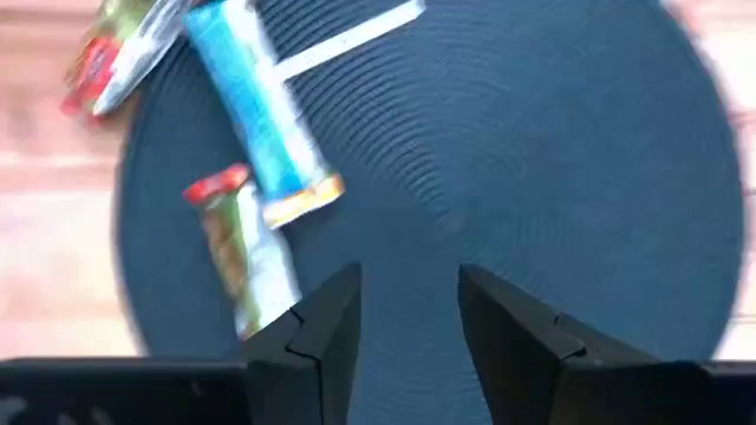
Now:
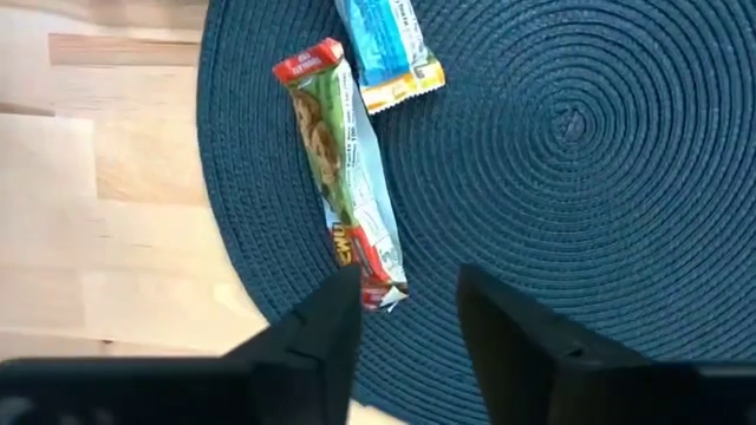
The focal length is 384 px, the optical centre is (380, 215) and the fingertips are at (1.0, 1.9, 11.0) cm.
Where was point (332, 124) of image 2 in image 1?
[240, 239]
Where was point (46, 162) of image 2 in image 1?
out of view
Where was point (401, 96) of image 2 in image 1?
[299, 211]
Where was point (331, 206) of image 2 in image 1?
[240, 309]
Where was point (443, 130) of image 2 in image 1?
[342, 236]
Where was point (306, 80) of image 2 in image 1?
[214, 202]
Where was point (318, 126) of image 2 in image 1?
[227, 242]
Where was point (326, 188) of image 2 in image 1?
[235, 295]
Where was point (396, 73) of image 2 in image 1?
[296, 190]
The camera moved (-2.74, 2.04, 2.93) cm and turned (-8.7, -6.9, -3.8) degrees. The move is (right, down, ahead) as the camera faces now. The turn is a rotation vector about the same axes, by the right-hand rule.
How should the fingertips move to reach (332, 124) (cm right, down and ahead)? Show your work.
Same point in image 1: (240, 239)
Lens distortion: small
Without the rotation = (240, 239) rotated by (8.7, 6.9, 3.8) degrees = (291, 173)
Disparity in y = 173 - 124 = 49 px
Pixels from centre = 173 - 215 = -42 px
Depth = (focal length * move down - pixels from centre * move ahead) / disparity = (384 * 2.04 - (-42) * 2.93) / 49 = (783.36 - (-123.06)) / 49 = 906.42 / 49 = 18.5 cm
Right of the camera = (x - centre x) * depth / focal length = (332 - 380) * 18.5 / 384 = -2.3 cm
Down from the camera = (y - centre y) * depth / focal length = (124 - 215) * 18.5 / 384 = -4.4 cm
From the fingertips = (right, down, depth) - fingertips = (-2.3, -4.4, 18.5) - (1.0, 1.9, 11.0) = (-3.3, -6.3, 7.5) cm
If I closed now, would that point be between the fingertips? no
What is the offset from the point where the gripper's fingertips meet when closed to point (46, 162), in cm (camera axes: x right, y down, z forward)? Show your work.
Same point in image 1: out of view, so can't triangulate
Estimated depth ≈ 21.2 cm
Right of the camera ≈ -18.7 cm
Down from the camera ≈ -3.0 cm
From the fingertips = (right, down, depth) - fingertips = (-18.7, -3.0, 21.2) - (1.0, 1.9, 11.0) = (-19.7, -4.9, 10.2) cm
If I closed now, would that point be between the fingertips? no
